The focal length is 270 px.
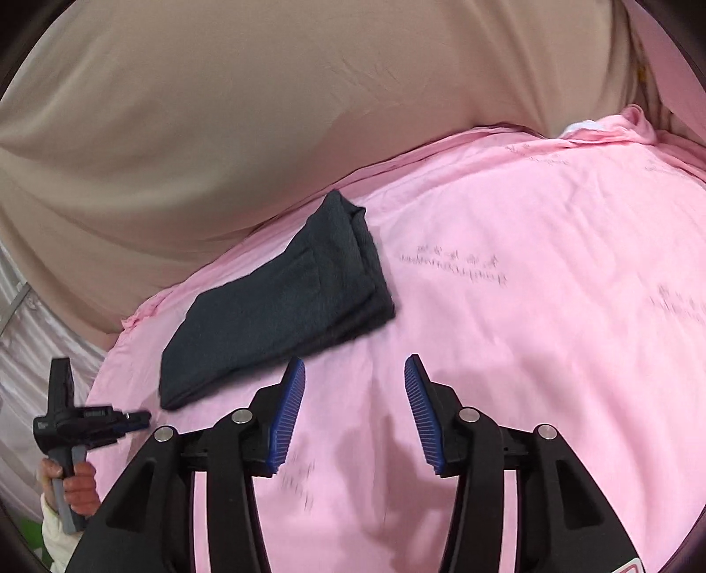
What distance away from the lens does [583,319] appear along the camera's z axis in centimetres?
14.2

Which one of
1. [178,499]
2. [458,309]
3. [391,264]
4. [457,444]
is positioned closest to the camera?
[178,499]

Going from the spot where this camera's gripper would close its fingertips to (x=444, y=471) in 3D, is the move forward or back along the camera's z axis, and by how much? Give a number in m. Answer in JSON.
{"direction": "back", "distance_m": 0.065}

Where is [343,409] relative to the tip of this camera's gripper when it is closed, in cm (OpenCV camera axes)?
(-0.9, 4.7, 5.8)

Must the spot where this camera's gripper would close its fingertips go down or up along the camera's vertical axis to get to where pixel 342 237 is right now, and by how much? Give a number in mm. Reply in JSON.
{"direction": "up", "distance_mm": 94}

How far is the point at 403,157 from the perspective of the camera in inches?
14.33

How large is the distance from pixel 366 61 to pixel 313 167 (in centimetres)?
17.0

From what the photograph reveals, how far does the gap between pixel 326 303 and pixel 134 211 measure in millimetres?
382

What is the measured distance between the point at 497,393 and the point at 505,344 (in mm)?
37

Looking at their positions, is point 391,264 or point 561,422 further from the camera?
point 391,264

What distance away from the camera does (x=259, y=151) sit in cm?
32.1

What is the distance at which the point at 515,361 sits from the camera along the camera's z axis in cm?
15.4

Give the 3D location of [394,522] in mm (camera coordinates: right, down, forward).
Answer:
(24, 134, 119)

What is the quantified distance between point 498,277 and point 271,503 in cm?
25.3

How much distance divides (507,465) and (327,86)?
36.8cm

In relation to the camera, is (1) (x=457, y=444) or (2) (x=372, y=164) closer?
(1) (x=457, y=444)

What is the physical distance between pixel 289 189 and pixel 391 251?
0.21 meters

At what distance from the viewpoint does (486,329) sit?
0.18m

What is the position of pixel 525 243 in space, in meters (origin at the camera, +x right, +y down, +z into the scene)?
(0.158, -0.049, 0.214)

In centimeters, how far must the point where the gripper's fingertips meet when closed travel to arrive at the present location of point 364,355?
8.4

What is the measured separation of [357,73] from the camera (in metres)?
0.24

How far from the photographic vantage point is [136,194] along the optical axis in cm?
30.7

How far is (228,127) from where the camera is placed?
0.28 m

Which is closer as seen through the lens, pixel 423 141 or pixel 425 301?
pixel 425 301

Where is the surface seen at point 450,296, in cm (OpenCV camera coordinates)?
(7.9, 0.1, 21.4)

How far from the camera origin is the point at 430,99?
0.28m

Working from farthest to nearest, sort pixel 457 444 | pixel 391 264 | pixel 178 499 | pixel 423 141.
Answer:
pixel 423 141 → pixel 391 264 → pixel 457 444 → pixel 178 499
